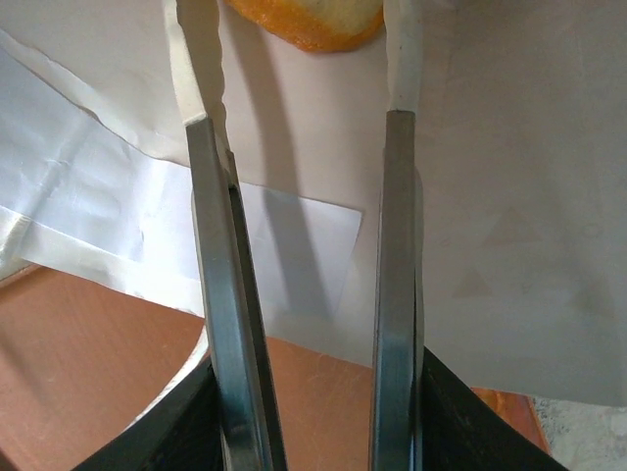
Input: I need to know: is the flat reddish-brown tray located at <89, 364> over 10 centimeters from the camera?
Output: yes
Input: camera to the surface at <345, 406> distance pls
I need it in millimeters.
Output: approx. 229 millimeters
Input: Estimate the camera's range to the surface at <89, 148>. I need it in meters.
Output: approx. 0.168 meters
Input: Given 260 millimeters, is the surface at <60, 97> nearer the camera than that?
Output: yes
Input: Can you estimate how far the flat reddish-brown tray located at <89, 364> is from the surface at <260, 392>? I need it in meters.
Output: approx. 0.130 meters
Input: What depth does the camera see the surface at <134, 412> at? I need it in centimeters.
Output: approx. 17.9 centimeters
